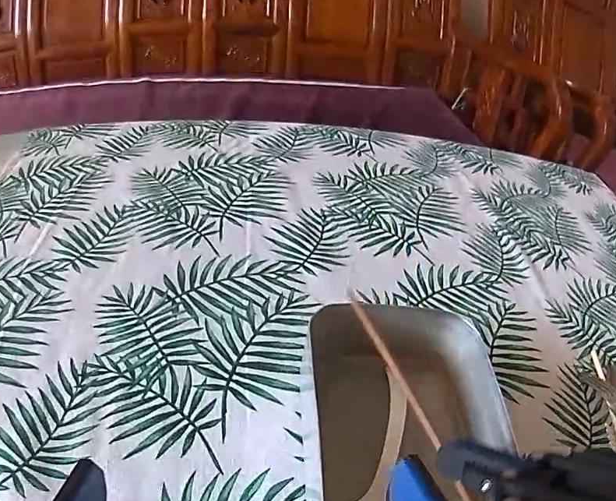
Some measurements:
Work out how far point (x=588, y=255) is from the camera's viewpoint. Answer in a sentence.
Point (x=588, y=255) sits 54.7 cm from the camera.
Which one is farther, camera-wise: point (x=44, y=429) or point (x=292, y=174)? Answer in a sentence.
For point (x=44, y=429) versus point (x=292, y=174), the deeper object is point (x=292, y=174).
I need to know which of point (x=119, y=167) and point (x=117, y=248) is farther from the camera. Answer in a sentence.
Of point (x=119, y=167) and point (x=117, y=248), the more distant from the viewpoint is point (x=119, y=167).
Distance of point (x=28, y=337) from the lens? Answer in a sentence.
Point (x=28, y=337) sits 31.8 cm from the camera.
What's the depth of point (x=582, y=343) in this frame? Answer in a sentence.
The distance between the lens and point (x=582, y=343) is 40.9 cm.
